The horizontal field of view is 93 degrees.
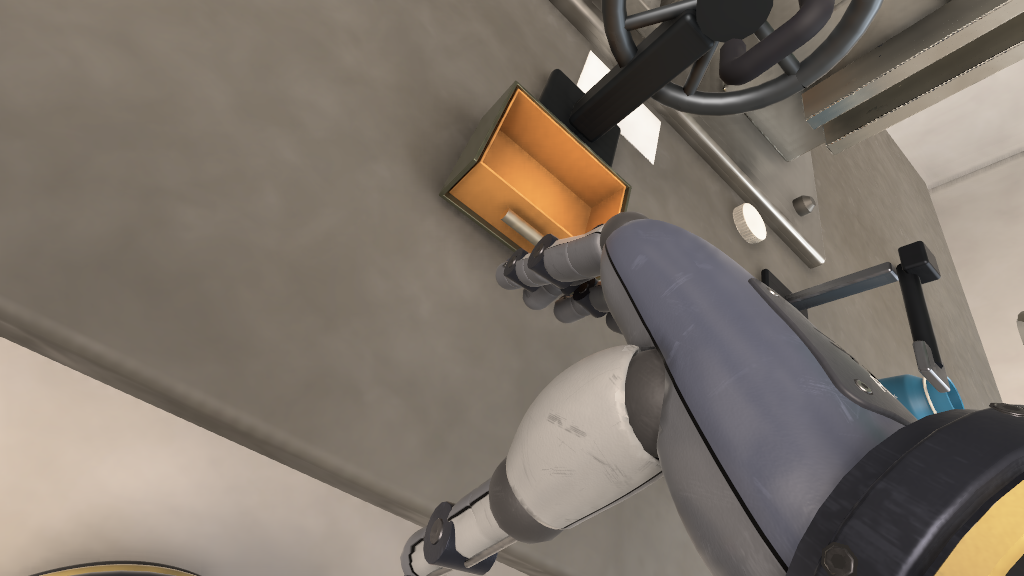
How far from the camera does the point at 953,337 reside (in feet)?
3.853

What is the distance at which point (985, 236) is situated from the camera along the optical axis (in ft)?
9.541

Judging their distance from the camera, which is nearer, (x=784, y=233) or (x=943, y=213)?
(x=784, y=233)

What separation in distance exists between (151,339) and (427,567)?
0.173 meters

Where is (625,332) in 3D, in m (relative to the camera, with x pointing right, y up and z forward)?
(0.026, -0.010, 0.113)

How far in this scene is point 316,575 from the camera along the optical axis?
87.8 cm

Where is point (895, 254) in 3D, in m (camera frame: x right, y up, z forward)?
(0.889, 0.078, 1.123)

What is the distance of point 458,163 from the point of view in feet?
1.205

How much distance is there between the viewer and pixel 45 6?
248 mm

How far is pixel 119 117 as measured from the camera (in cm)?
25.0

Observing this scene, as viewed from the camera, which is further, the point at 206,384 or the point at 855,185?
the point at 855,185

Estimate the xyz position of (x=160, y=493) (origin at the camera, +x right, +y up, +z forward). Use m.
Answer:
(-0.574, -0.336, 0.790)

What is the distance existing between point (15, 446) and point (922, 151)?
14.369ft

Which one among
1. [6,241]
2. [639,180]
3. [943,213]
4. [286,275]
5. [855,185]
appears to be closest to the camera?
[6,241]

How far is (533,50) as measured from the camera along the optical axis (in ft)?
1.667

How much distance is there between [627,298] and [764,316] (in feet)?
0.097

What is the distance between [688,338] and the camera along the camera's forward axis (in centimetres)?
9.2

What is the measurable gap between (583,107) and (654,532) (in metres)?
0.368

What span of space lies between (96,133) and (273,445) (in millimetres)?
179

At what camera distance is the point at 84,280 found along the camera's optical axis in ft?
0.716

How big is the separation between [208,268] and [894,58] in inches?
30.30

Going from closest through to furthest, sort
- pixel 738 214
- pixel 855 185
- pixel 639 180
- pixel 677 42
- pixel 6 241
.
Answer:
1. pixel 6 241
2. pixel 677 42
3. pixel 639 180
4. pixel 738 214
5. pixel 855 185

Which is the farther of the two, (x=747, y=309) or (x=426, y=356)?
(x=426, y=356)
